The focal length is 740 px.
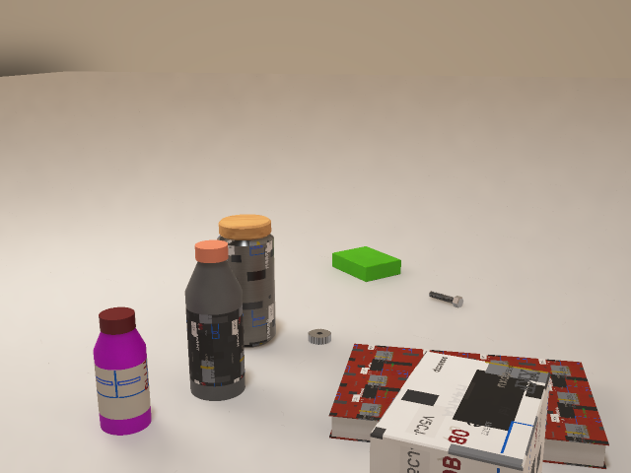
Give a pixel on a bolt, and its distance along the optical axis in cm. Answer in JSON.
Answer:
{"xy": [452, 300], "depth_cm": 90.9}

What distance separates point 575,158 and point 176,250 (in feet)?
3.87

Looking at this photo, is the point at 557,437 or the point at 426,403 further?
the point at 557,437

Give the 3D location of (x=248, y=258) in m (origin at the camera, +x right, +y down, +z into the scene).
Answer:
(-0.069, 0.023, 0.759)

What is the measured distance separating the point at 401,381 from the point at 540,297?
1.125ft

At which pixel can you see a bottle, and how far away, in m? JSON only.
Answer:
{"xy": [215, 325], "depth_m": 0.658}

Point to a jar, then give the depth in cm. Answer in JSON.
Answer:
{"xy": [252, 273], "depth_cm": 76.5}

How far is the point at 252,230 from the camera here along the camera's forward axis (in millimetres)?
755

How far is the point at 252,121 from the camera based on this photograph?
8.940ft

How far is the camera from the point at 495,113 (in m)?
2.86

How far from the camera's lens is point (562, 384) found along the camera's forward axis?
2.185 ft

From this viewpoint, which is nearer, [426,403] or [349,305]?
[426,403]

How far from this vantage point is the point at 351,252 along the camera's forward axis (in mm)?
1053

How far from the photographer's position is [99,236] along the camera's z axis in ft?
4.02

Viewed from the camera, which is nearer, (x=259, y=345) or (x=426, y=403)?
(x=426, y=403)

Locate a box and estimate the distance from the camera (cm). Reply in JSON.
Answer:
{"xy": [366, 263], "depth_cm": 100.5}

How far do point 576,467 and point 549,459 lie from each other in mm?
20

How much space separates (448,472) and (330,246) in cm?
84.8

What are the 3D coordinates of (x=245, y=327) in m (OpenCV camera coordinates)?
(-0.074, 0.097, 0.780)

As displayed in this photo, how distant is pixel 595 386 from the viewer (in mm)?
709

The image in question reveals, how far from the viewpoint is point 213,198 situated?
149.3 cm
